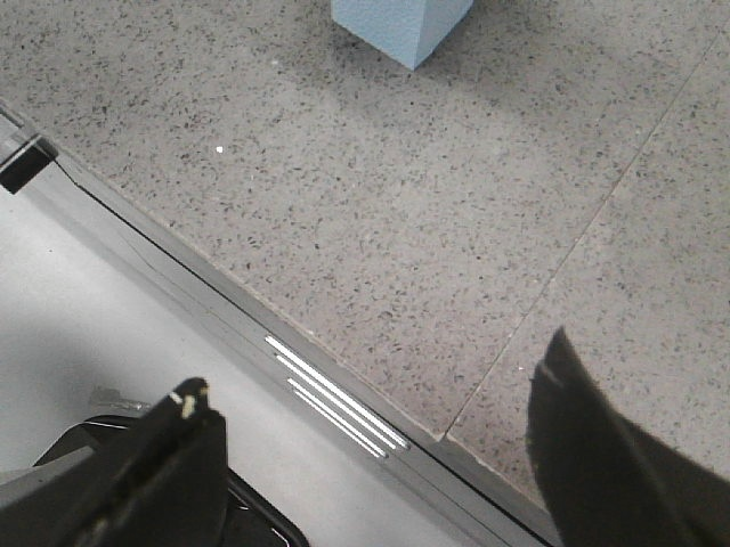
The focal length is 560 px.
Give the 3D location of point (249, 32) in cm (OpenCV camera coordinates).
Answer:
(-6.5, -13.2, 32.6)

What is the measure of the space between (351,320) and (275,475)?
90.7 cm

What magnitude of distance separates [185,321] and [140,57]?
949mm

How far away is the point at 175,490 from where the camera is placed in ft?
0.303

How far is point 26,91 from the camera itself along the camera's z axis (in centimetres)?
30.5

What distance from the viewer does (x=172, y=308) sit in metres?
1.209

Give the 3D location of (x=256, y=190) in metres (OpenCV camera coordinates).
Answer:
(-0.054, -0.036, 0.290)

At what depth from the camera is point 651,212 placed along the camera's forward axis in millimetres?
295

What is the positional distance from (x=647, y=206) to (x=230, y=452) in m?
0.976

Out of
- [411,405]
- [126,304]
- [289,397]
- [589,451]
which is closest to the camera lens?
[589,451]

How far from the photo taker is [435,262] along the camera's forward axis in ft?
0.918

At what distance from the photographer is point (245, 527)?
0.993 metres

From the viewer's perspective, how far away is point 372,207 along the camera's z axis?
289mm

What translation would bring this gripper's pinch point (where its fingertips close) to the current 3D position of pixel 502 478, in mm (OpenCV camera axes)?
(58, 62, 128)

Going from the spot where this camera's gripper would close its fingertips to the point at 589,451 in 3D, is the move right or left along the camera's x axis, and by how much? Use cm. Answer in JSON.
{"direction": "right", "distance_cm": 3.2}

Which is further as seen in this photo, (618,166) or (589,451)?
(618,166)

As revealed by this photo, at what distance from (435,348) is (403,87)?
0.149 m

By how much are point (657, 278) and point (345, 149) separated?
0.562ft

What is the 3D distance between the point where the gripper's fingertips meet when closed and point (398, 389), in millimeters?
143

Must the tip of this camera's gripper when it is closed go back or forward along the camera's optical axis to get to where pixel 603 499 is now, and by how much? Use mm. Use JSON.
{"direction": "back", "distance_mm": 33}

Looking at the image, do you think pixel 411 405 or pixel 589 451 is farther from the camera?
pixel 411 405

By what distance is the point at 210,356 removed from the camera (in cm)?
117.1

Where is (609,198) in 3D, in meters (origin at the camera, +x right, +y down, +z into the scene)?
(0.130, -0.032, 0.296)

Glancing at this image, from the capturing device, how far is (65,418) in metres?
1.116

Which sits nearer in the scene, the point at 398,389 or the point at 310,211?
the point at 398,389

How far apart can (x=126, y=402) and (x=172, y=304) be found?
0.707ft

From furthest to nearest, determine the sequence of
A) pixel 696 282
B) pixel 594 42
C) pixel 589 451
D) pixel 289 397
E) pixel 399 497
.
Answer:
pixel 289 397, pixel 399 497, pixel 594 42, pixel 696 282, pixel 589 451
